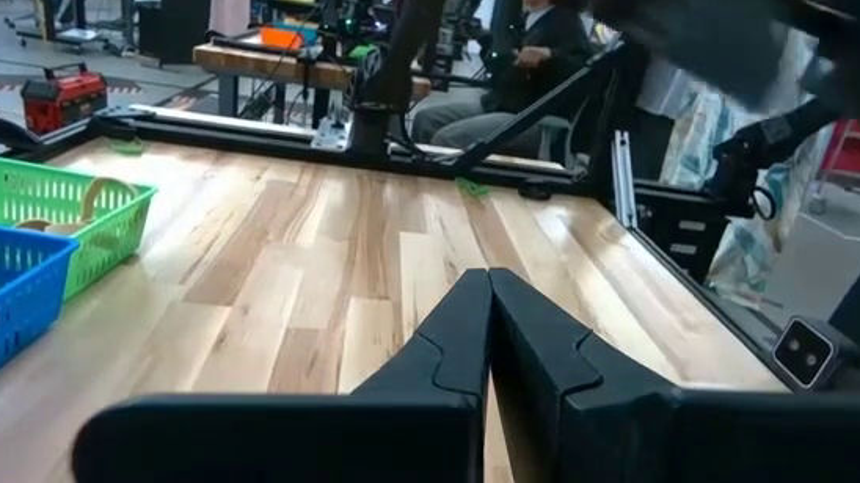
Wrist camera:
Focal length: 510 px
1. How much lateral travel brings the tool tip in line with the blue basket located at (x=11, y=261) in cm?
Something like 29.6 centimetres left.
2. How far does the hand need to go straight ahead to be even with the blue basket located at (x=11, y=261) in cm?
Approx. 20.0 centimetres.
